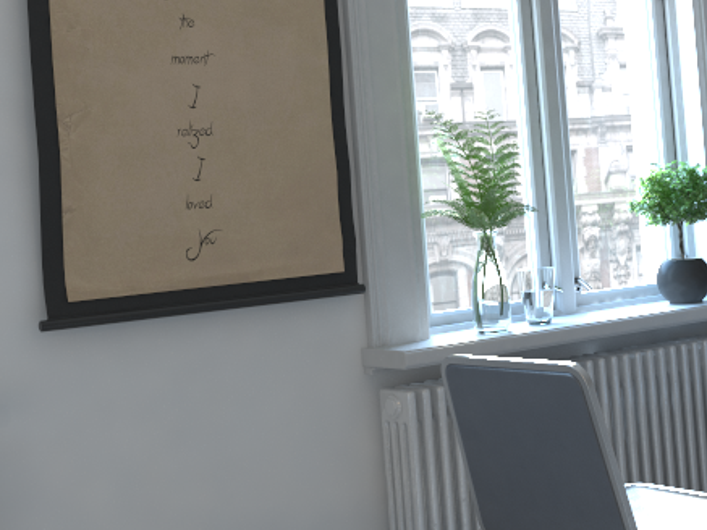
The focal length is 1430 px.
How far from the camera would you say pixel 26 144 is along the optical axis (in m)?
3.06

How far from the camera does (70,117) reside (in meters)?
3.06

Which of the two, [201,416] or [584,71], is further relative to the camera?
[584,71]

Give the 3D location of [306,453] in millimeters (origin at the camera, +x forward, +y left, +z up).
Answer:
(3412, 106, -437)

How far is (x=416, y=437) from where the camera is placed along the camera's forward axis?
3403mm

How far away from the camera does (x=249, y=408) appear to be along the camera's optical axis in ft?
10.9

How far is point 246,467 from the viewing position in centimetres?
333

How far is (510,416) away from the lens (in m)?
2.63

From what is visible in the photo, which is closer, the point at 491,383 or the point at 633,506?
the point at 491,383

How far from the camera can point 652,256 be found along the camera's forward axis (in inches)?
165

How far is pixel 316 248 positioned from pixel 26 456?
792mm

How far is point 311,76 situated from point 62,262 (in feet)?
2.41

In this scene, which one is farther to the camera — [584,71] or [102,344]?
[584,71]

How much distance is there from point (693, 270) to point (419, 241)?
0.86 metres

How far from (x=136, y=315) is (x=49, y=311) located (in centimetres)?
19

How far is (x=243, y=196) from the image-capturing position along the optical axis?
3286 millimetres

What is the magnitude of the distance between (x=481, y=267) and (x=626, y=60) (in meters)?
0.96

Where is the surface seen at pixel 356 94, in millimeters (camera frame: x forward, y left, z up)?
(3463, -8, 413)

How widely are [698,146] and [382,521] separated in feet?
4.90

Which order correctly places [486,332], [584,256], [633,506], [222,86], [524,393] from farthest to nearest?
[584,256] > [486,332] > [222,86] > [633,506] > [524,393]

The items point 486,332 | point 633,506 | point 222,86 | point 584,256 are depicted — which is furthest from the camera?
point 584,256

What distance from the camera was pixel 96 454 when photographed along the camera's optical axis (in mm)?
3138

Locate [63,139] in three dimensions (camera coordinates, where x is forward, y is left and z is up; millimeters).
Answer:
(3053, 602, 264)
